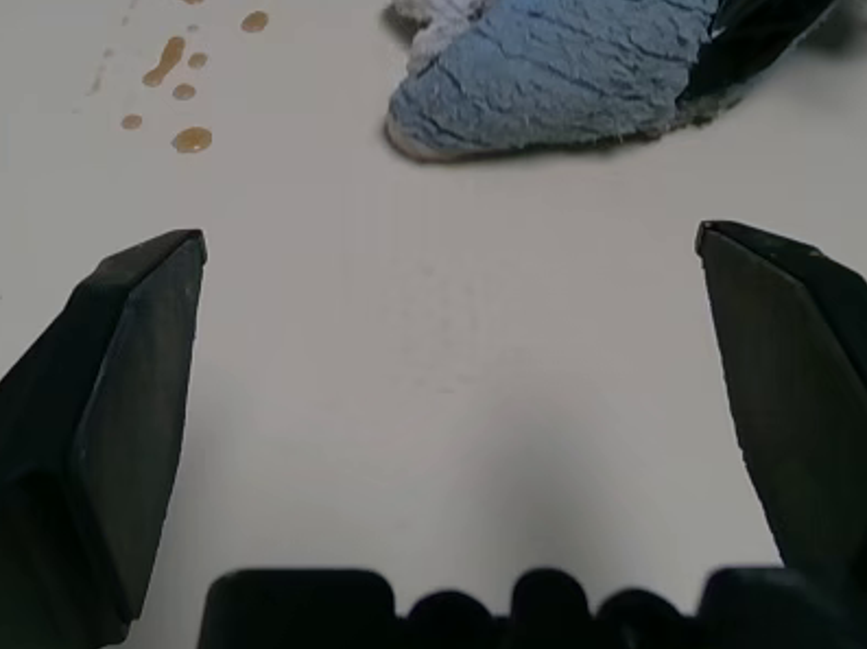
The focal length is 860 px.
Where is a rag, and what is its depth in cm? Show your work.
Location: (564, 44)
Edge pixels: (414, 39), (716, 6)
Apparent span = √((716 − 414)² + (39 − 6)²) = 304 px
True span ≈ 8.2 cm
Distance = focal length × true span ÷ apparent span = 860 × 8.2 ÷ 304 = 23.2 cm
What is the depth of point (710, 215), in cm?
22.6
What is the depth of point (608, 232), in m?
0.221
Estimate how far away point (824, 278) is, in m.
0.097
